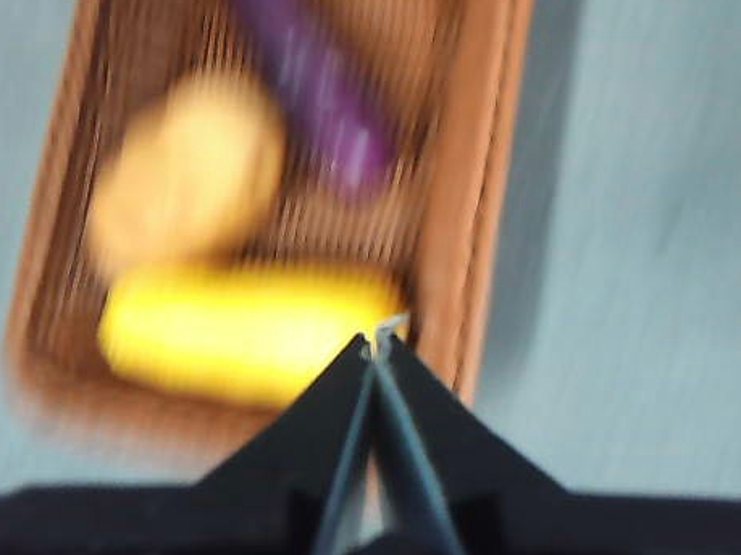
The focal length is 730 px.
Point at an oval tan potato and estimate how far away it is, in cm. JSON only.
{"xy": [188, 170], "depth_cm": 28.9}
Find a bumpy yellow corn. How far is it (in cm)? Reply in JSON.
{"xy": [241, 329], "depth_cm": 29.2}
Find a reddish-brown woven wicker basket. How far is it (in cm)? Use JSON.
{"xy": [502, 146], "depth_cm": 28.0}
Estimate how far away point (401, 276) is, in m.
0.33
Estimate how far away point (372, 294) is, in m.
0.29
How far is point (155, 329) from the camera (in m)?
0.30
